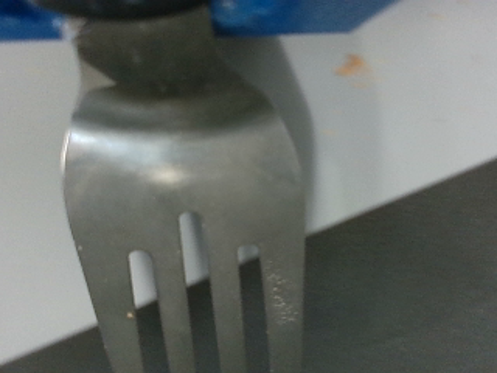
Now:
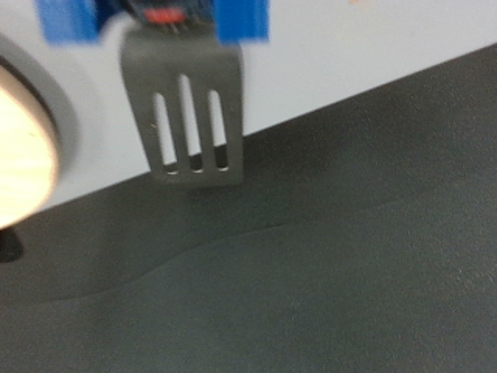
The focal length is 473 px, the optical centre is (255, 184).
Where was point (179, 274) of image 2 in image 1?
out of view
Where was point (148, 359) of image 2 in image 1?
out of view
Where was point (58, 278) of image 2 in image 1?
out of view
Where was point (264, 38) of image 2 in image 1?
moved
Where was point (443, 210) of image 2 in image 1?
[464, 348]
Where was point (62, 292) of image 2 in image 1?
out of view
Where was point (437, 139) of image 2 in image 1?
[438, 250]
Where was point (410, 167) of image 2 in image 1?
[411, 287]
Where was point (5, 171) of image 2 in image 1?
out of view
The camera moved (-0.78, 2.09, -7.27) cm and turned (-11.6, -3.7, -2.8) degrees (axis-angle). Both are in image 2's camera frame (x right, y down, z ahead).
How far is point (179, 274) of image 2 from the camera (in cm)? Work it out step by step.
Same point in image 1: out of view, so can't triangulate
Depth by eye ≈ 36.3 cm
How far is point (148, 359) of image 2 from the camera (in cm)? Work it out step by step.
Same point in image 1: out of view, so can't triangulate
Depth by eye ≈ 33.6 cm
